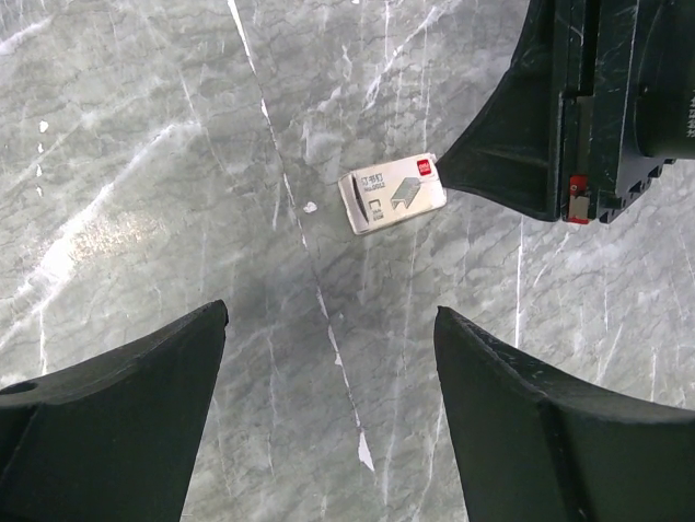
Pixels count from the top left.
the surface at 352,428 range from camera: 237 millimetres
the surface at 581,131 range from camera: 154 millimetres
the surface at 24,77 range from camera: 189 millimetres
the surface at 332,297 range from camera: 234 millimetres
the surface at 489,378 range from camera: 91 millimetres
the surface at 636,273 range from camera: 308 millimetres
